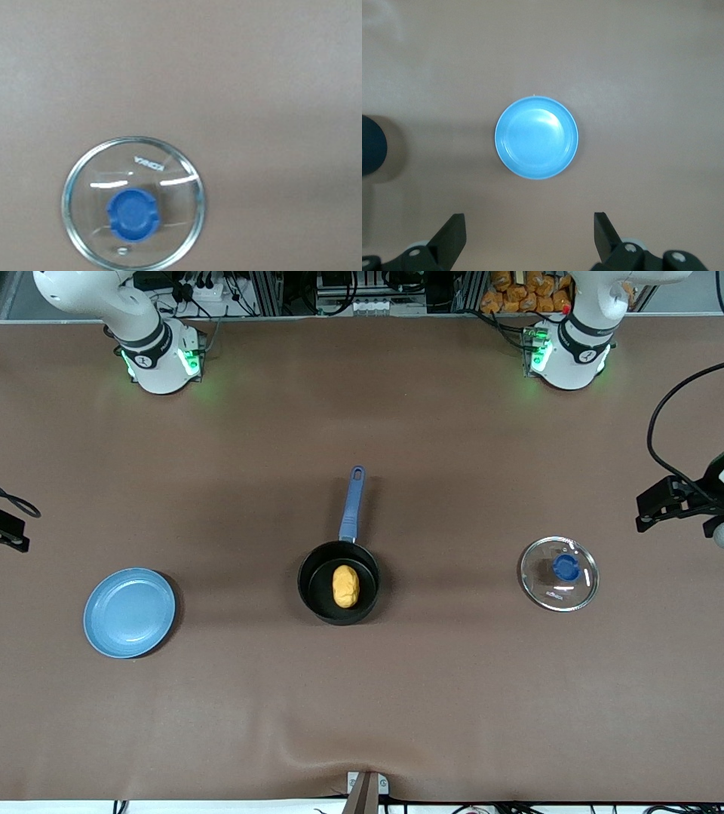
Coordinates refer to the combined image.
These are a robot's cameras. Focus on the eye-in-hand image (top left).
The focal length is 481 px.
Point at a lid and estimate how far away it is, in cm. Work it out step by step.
Pixel: (132, 206)
Endpoints: (62, 206), (204, 206)
Size in the image = 204 − 62 = 142 px
Physical size ≈ 17.4 cm
Depth = focal length × physical size / size in the image = 481 × 17.4 / 142 = 58.9 cm
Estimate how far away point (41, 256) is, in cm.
59.1
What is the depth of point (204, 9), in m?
0.581
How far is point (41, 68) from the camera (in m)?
0.575
